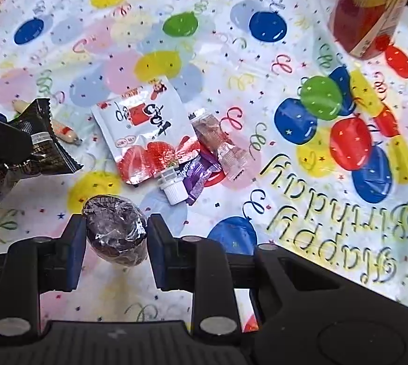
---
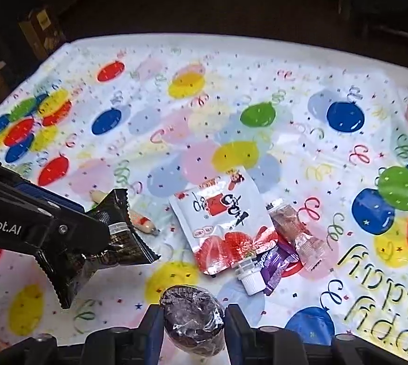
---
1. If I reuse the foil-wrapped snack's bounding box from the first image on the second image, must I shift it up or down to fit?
down
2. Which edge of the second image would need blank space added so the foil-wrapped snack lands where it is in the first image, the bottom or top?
bottom
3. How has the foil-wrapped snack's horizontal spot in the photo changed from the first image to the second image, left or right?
right
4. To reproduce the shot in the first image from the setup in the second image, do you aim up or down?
down
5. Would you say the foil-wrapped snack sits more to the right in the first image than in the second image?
no
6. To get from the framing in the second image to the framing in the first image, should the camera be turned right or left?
right
